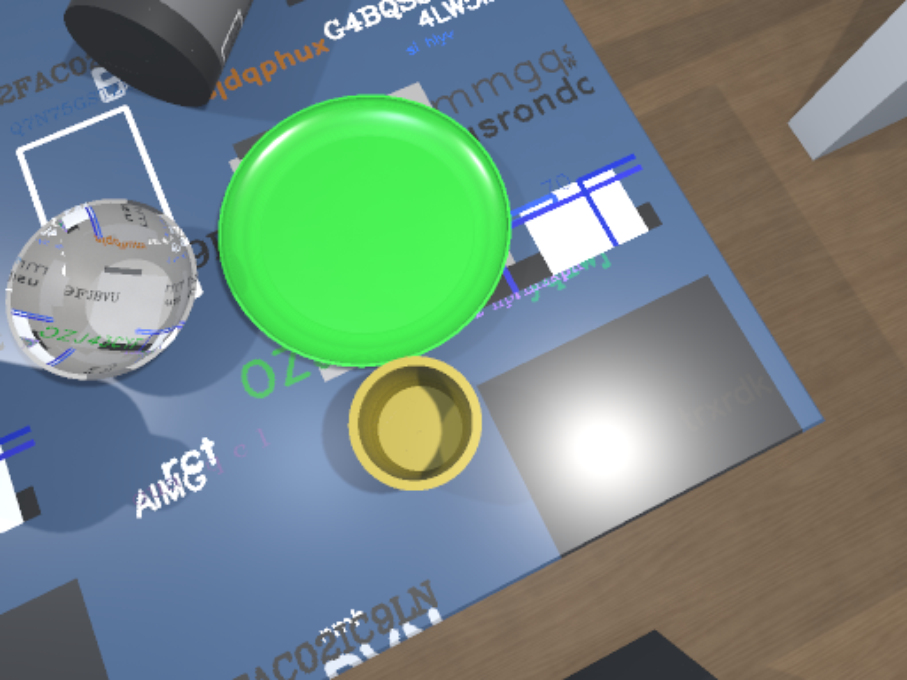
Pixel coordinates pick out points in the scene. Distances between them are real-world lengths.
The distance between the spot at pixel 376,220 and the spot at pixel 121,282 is 0.132 metres.
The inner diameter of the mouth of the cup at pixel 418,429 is 0.047 metres.
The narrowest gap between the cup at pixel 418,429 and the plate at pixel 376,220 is 0.007 metres.
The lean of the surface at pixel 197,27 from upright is 25 deg.
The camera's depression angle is 77 deg.
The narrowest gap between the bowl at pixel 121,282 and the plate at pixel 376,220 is 0.013 metres.
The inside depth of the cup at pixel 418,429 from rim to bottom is 0.035 metres.
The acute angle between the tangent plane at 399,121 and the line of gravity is 69 deg.
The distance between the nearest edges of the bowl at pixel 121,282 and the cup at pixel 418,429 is 0.089 metres.
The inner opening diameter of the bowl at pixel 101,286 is 0.083 metres.
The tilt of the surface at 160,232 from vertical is 39 deg.
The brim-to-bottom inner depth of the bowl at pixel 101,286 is 0.023 metres.
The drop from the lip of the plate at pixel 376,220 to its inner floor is 0.009 metres.
